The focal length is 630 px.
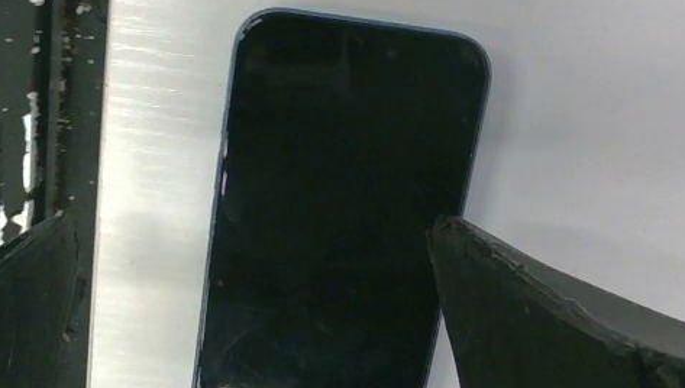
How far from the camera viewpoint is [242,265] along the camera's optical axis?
18.4 cm

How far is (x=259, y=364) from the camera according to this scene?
19.3cm

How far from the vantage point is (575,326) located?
0.088 meters

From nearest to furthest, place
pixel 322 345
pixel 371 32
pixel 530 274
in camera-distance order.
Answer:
pixel 530 274 < pixel 371 32 < pixel 322 345

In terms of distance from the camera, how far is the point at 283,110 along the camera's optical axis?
0.569ft

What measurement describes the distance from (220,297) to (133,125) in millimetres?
57

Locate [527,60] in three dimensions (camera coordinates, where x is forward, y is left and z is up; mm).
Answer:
(185, -52, 39)

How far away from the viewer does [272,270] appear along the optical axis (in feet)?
0.608

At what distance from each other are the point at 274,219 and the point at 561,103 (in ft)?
0.295

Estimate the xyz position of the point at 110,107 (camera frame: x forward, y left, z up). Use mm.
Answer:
(176, 68, 25)

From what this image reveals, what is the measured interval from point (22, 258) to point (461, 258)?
0.282 ft

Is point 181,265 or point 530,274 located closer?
point 530,274

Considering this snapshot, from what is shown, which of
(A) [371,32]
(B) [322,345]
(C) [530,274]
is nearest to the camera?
(C) [530,274]

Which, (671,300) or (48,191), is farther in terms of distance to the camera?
(671,300)

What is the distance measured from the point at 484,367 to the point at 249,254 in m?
0.083

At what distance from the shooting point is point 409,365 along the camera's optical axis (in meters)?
0.198

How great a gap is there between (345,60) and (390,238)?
2.09 inches

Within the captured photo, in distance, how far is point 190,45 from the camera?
0.571 ft

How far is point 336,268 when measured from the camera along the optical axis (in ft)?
0.614

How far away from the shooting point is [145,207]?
0.184 metres

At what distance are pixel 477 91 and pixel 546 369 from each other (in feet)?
0.320

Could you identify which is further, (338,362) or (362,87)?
(338,362)

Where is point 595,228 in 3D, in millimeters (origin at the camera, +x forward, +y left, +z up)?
(201, -75, -10)
